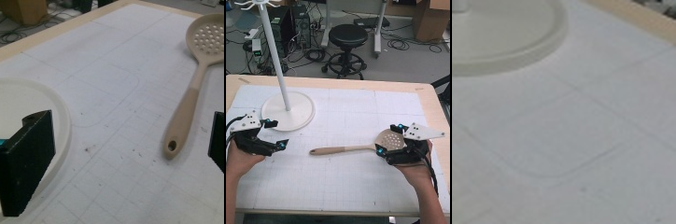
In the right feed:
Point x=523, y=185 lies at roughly 28.4cm from the camera.
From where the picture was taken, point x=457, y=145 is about 30.9cm away.
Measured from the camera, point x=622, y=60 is 42.9cm away.
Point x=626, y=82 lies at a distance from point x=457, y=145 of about 15.6cm.
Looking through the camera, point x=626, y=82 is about 39.8cm away.
